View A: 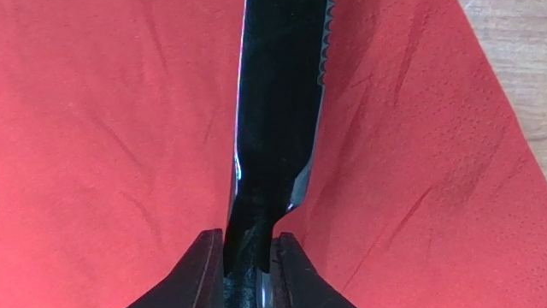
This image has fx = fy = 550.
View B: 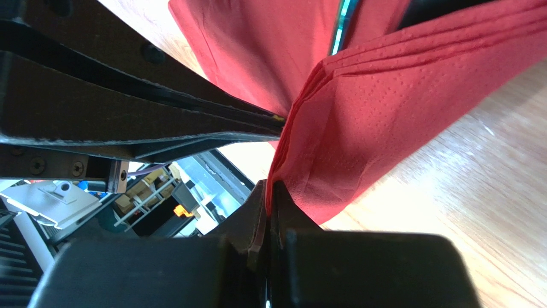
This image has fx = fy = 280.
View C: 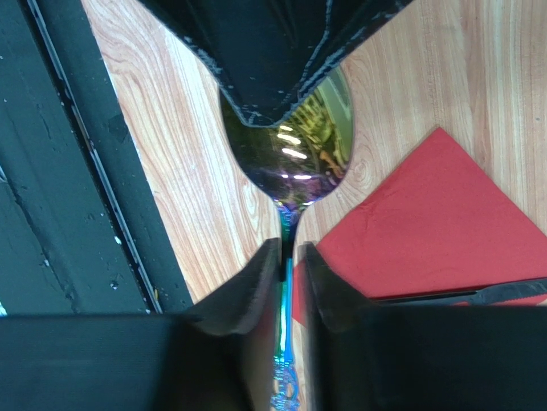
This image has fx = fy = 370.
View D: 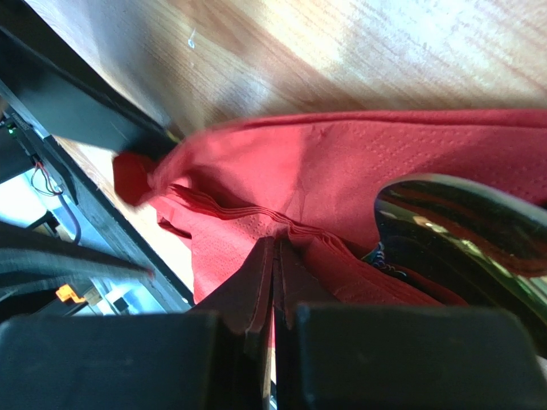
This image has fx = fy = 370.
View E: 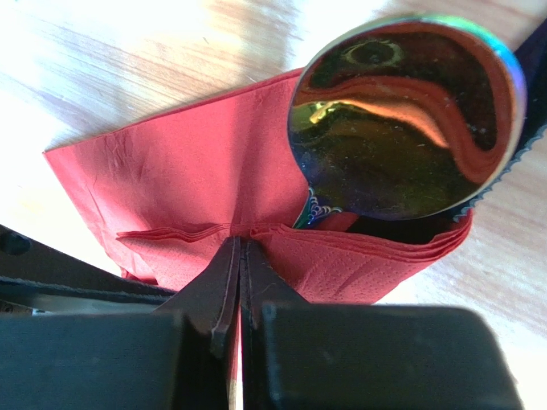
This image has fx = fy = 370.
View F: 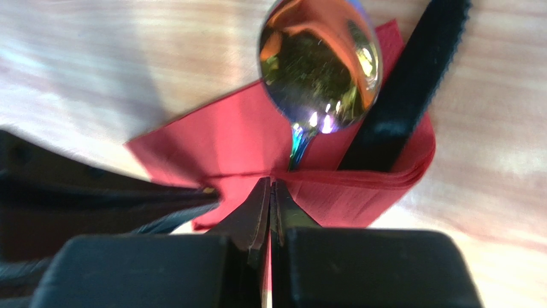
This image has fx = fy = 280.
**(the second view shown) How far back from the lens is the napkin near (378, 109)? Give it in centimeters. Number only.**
9.0

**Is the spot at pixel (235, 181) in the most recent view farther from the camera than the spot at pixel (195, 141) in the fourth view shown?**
Yes.

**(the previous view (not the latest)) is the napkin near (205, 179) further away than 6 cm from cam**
Yes.

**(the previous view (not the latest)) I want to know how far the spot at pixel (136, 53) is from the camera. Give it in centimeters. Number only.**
11.6

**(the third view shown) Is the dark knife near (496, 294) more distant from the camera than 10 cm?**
Yes.

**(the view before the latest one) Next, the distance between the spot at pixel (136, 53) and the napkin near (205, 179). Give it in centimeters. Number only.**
4.9

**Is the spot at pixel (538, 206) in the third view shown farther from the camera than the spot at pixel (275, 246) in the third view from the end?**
Yes.

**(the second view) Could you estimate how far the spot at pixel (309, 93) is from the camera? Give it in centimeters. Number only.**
10.0

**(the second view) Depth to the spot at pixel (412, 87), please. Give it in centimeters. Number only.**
7.8

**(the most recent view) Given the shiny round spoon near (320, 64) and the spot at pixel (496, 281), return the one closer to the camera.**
shiny round spoon near (320, 64)

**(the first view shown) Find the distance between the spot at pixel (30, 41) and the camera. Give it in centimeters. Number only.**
15.0

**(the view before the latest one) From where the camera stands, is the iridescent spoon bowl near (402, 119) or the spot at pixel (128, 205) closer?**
iridescent spoon bowl near (402, 119)

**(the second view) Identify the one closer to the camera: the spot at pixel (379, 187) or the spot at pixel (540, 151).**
spot at pixel (540, 151)

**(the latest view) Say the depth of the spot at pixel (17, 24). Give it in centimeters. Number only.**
17.2

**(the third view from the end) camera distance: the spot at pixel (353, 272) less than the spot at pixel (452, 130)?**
No.

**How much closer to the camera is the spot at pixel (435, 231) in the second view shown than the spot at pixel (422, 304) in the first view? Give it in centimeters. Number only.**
4.4

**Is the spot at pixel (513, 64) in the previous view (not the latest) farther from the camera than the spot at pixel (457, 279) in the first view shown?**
No.

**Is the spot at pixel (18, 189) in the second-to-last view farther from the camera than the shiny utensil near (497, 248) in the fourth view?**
Yes.

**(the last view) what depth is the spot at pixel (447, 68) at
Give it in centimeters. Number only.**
8.7

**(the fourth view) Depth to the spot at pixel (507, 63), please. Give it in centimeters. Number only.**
6.0

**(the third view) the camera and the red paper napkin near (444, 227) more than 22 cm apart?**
Yes.

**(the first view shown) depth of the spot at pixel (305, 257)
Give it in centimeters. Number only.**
12.5

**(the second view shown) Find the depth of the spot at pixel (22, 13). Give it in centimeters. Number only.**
6.9

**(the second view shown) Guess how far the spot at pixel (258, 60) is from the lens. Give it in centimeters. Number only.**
14.5

